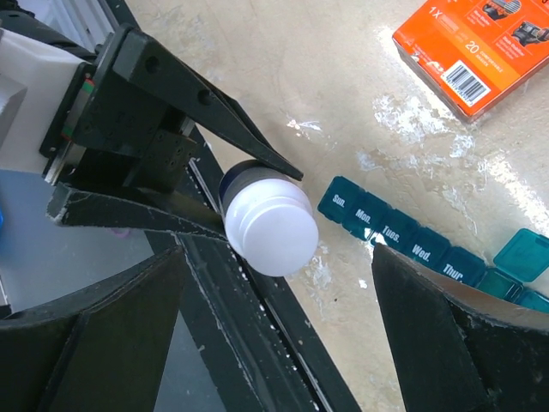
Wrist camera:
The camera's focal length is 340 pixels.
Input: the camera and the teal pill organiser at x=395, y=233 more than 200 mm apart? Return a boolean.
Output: true
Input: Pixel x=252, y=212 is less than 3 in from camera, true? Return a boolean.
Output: false
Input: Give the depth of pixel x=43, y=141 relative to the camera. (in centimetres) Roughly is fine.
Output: 16
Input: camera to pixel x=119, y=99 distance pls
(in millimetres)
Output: 165
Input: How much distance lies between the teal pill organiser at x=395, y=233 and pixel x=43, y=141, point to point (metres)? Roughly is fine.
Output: 0.25
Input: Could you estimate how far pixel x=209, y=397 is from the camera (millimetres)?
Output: 404
